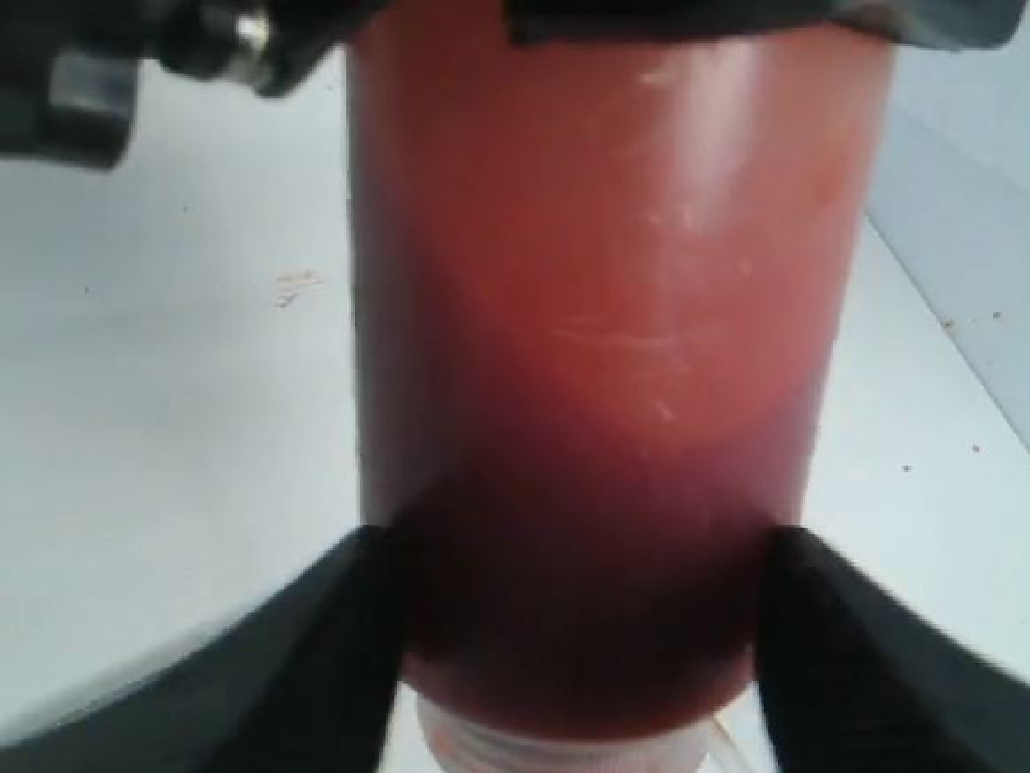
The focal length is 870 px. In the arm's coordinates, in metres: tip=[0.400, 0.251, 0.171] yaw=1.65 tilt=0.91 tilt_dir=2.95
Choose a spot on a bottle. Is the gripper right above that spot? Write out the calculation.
Bottle: at (585, 320)
Going straight down, the gripper lands at: (577, 635)
Offset right in the image ≈ -0.016 m
Offset up in the image ≈ 0.021 m
Image right, in the arm's axes = (cos(yaw), sin(yaw)) = (cos(1.65), sin(1.65)) = (-0.079, 0.997)
Image up, in the arm's axes = (-sin(yaw), cos(yaw)) = (-0.997, -0.079)
Move = offset right * image right + offset up * image up = -0.016 * (-0.079, 0.997) + 0.021 * (-0.997, -0.079) = (-0.020, -0.018) m
Goal = tip + move = (0.400, 0.251) + (-0.020, -0.018) = (0.380, 0.233) m
Distance to move = sqrt((-0.020)^2 + (-0.018)^2) = 0.027 m
Lined up (within 0.02 m)? 0.027 >= 0.02, so no
